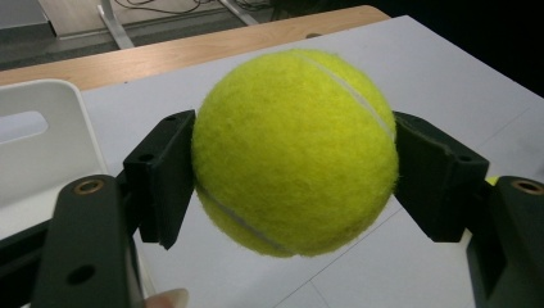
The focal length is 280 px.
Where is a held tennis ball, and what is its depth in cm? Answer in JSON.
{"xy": [295, 150], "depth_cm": 7.6}
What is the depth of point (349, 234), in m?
0.09
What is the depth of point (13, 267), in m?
0.06
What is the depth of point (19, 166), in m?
0.21
